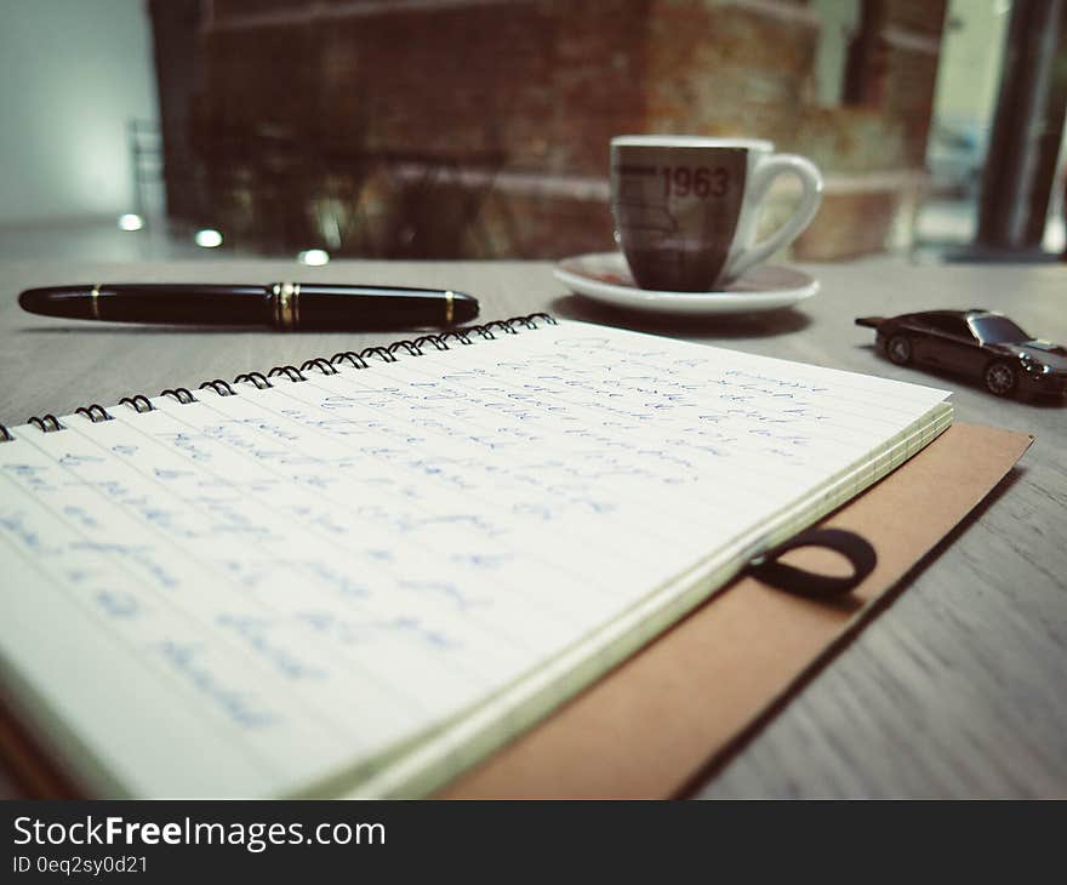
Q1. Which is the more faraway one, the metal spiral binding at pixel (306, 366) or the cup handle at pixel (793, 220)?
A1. The cup handle sits farther back.

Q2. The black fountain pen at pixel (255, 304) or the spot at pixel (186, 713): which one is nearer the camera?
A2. The spot at pixel (186, 713) is the nearer one.

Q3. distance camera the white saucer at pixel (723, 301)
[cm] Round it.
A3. That's 45 centimetres.

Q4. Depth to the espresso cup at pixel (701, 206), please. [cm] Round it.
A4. Depth: 46 centimetres.

